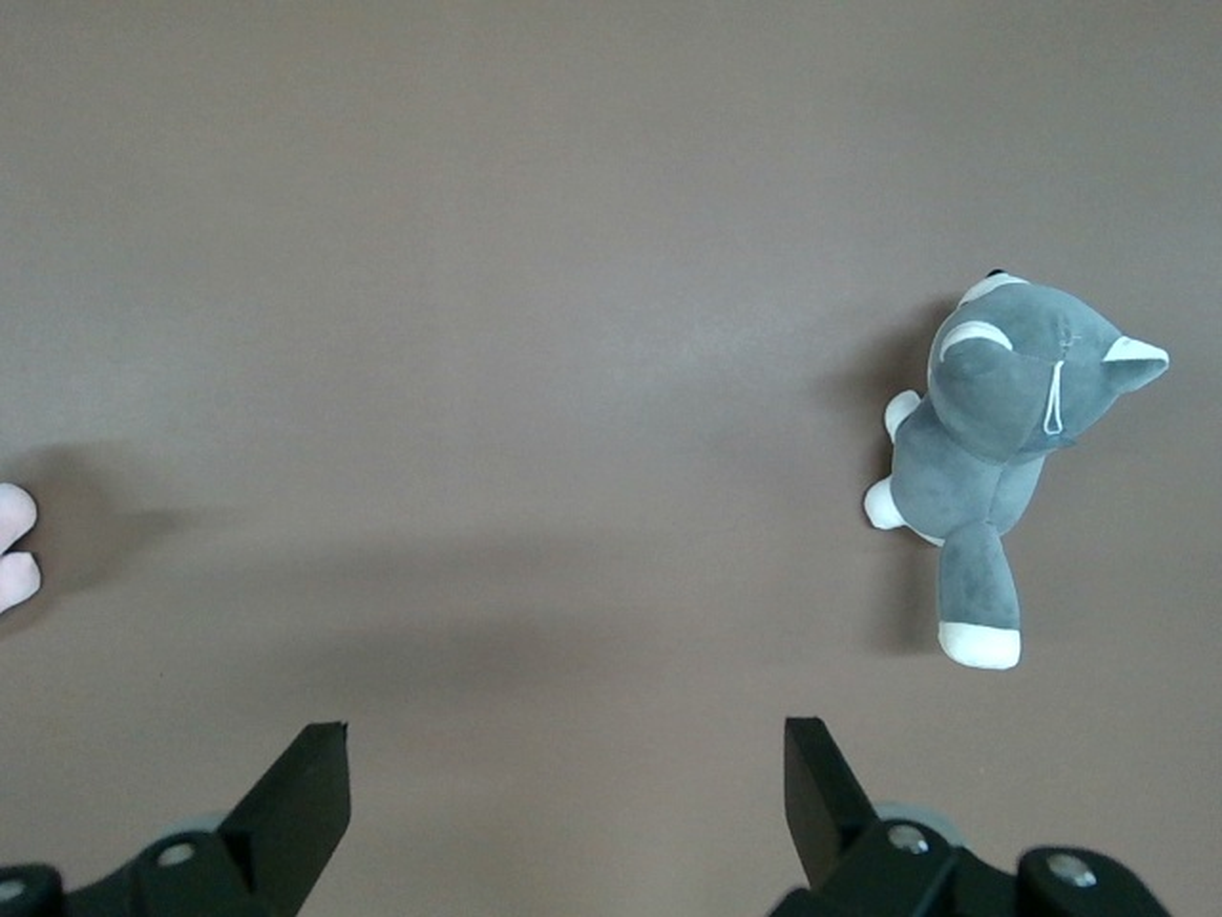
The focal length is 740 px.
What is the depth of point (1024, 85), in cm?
59.1
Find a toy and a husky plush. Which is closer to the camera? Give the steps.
Toy: at (20, 568), depth ≈ 57.4 cm
Husky plush: at (1028, 363), depth ≈ 45.2 cm
Comparison: 45.2 < 57.4
Closer: husky plush
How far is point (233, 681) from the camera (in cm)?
60.3
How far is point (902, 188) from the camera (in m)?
0.593
